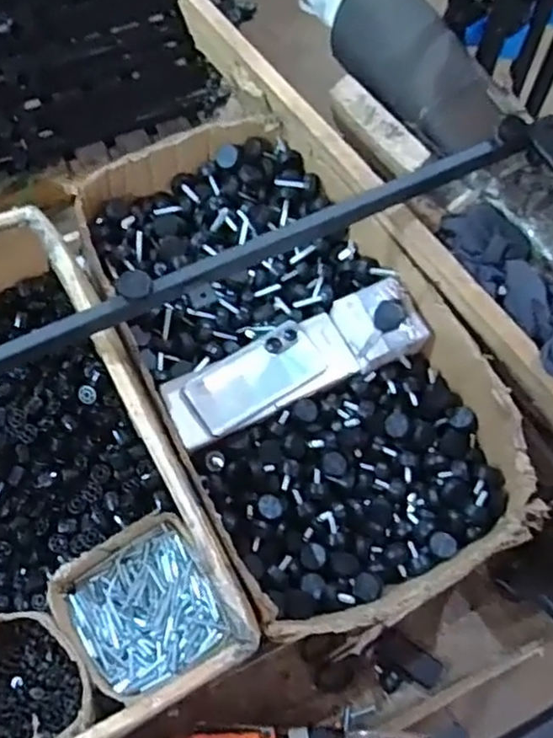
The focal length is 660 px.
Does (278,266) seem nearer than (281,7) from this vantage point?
Yes

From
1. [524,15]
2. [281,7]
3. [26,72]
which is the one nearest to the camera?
[524,15]

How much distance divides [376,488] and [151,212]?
0.450 metres

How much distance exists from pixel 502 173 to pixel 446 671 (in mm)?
561

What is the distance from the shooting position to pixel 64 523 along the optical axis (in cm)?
70.8

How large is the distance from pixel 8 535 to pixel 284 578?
302 mm

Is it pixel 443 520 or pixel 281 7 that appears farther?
pixel 281 7

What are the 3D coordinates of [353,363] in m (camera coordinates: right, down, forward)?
(0.087, -0.006, 0.781)

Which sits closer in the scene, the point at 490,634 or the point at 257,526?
the point at 257,526

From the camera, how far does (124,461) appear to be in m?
0.718

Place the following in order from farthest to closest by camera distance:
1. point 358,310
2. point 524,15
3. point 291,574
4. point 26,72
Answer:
point 26,72
point 524,15
point 358,310
point 291,574

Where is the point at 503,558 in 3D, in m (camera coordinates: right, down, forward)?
(0.265, 0.225, 0.816)

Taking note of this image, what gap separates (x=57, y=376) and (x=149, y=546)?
227 mm

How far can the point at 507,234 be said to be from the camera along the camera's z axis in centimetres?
75.9

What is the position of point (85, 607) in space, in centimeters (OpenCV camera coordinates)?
(-20.3, 25.4, 67.7)

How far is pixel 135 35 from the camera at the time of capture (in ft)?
5.202

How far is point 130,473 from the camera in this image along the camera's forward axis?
0.711 meters

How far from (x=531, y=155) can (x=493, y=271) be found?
161mm

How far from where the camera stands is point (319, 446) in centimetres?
74.8

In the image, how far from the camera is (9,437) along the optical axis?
0.712m

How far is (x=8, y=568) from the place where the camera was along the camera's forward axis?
678 millimetres

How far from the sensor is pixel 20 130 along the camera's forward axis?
5.018 ft

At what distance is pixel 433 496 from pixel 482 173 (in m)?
0.374
